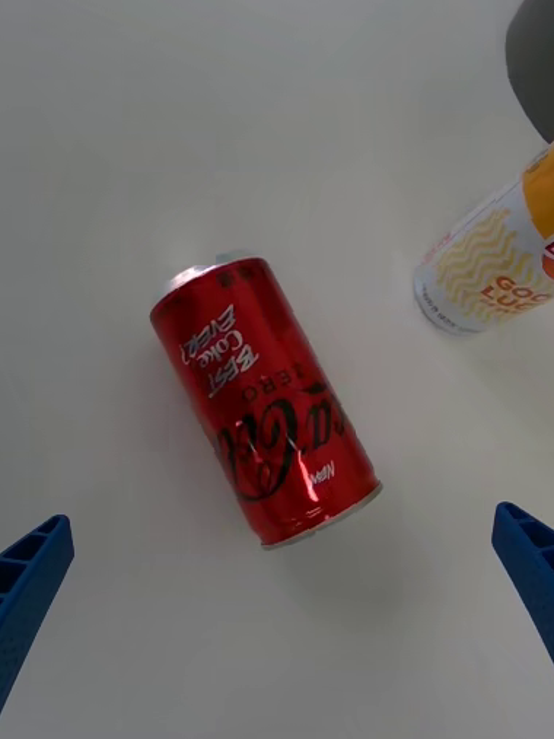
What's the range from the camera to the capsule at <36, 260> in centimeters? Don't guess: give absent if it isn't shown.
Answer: absent
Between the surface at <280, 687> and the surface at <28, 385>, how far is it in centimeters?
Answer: About 15.8 cm
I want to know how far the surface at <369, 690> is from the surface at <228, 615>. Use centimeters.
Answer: About 6.8 cm
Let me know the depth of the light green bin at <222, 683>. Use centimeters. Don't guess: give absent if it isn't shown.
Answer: absent
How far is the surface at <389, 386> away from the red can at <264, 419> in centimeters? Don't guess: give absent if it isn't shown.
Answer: About 9.6 cm
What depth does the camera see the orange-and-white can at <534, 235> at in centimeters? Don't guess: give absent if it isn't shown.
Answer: About 21.0 cm
